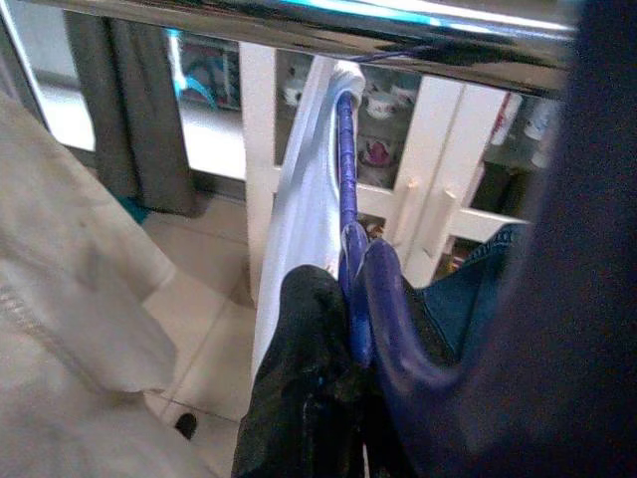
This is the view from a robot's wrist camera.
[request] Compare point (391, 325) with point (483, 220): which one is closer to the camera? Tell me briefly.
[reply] Going with point (391, 325).
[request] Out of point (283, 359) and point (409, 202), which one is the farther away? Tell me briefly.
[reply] Farther: point (409, 202)
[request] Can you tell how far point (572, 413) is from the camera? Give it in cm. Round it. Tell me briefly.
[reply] Close to 5 cm.
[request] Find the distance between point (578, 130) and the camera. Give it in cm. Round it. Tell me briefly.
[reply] Close to 5 cm.
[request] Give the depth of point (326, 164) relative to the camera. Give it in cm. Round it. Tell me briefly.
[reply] Estimated at 16 cm.
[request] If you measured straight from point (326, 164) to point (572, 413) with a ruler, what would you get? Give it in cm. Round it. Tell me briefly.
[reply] roughly 13 cm
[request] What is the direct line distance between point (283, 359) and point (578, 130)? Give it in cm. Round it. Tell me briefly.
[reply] About 5 cm, straight-line.
